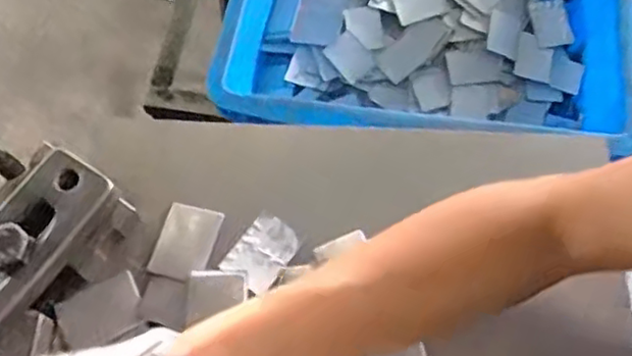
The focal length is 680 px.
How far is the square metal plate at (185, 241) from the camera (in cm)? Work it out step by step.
Endpoints: (199, 207), (171, 279)
Actual span ≈ 4.8 cm
Span in pixels = sqrt((199 - 171)^2 + (279 - 207)^2) = 77 px
Distance from the camera = focal length * actual span / span in pixels = 680 * 4.8 / 77 = 42.4 cm
